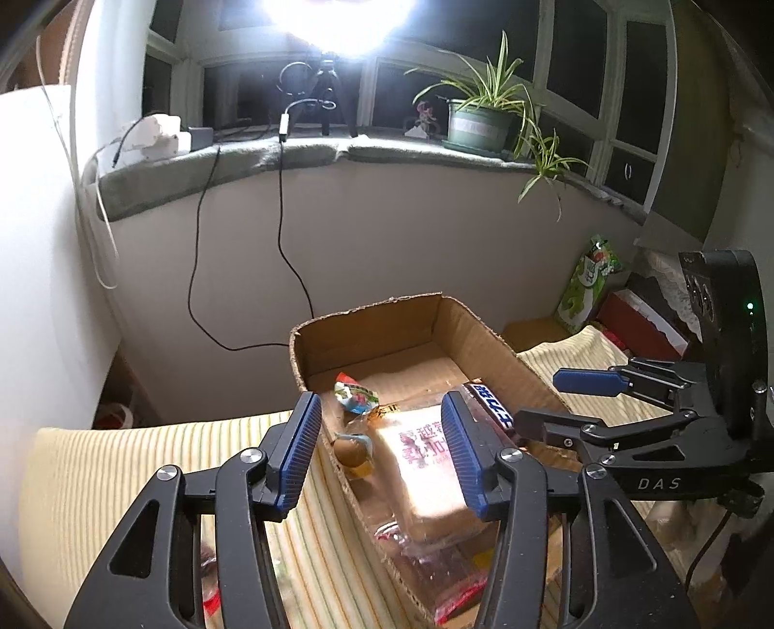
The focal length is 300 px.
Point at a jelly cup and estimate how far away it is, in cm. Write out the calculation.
Position in the image: (355, 394)
Edge pixels: (345, 411), (361, 385)
Size in the image = √((361 - 345)² + (411 - 385)²) = 31 px
True size ≈ 2.6 cm
Depth = focal length · true size / size in the image = 300 · 2.6 / 31 = 25.2 cm
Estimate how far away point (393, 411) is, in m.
0.212
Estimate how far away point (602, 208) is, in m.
0.641
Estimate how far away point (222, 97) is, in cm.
78.2
